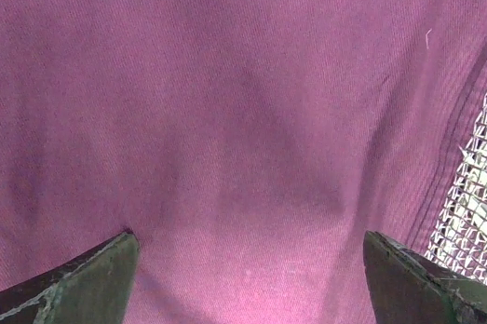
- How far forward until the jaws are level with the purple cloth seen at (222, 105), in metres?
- 0.030 metres
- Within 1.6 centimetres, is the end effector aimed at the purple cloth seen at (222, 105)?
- No
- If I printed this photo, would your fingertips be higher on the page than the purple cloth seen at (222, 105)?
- No
